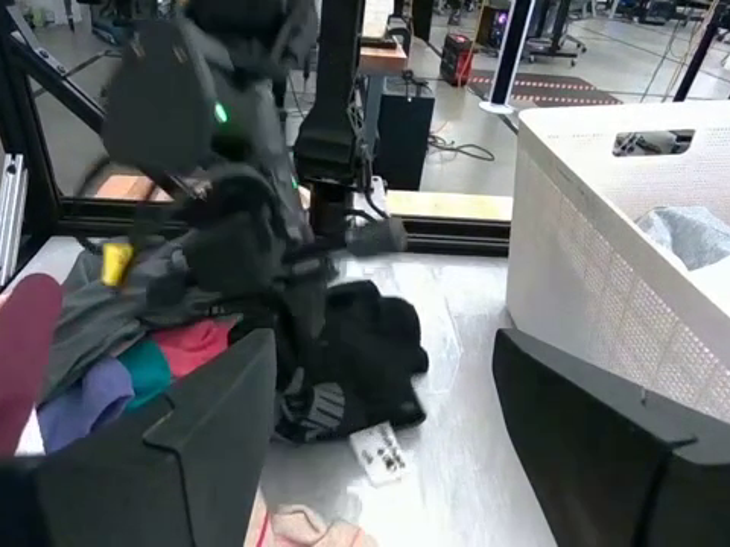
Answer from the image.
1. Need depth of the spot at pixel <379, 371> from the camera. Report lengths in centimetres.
43.5 cm.
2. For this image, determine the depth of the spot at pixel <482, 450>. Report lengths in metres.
0.416 m.
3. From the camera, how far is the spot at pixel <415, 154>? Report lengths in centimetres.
239.1 cm.
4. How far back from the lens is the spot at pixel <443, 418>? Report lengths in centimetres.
43.8 cm.
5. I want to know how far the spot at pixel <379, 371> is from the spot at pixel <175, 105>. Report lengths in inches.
11.1 in.
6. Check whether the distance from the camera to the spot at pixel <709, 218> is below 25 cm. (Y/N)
N.
